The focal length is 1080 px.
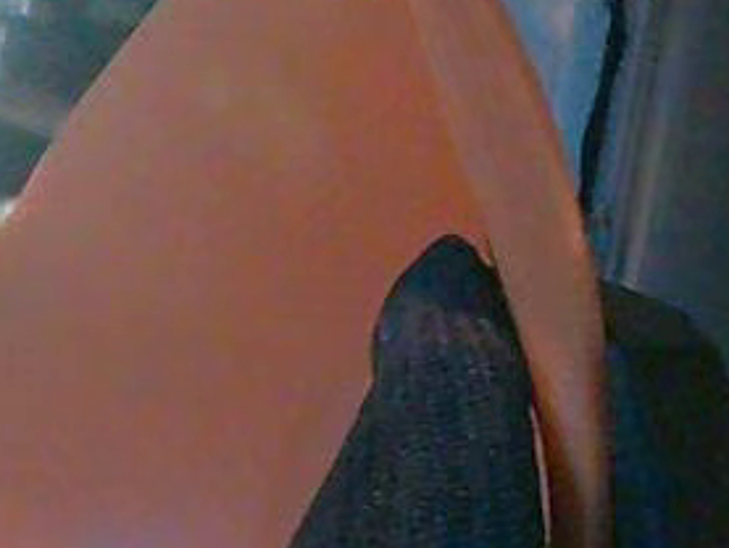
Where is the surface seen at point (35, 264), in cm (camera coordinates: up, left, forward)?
(0.2, 6.7, 22.5)

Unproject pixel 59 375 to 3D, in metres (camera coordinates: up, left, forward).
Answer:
(-0.021, 0.062, 0.226)

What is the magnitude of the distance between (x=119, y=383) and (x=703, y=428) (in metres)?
0.163

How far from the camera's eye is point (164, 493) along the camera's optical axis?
0.695ft

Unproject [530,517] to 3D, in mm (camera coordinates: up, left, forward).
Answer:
(-14, -10, 63)

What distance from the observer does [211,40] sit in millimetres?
163

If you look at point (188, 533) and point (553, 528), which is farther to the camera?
point (188, 533)

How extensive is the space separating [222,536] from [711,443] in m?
0.148

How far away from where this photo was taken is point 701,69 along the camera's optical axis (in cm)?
49.0

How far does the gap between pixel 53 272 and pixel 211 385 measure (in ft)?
0.156

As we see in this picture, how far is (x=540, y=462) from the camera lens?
7.0 centimetres

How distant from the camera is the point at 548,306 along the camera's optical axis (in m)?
0.076

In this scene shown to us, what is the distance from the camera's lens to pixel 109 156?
0.657 ft

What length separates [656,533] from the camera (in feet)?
0.206

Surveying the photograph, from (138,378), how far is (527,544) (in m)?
0.158

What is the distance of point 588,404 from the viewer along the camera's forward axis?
71mm

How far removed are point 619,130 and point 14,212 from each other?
402 mm

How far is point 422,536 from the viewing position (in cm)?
6.3
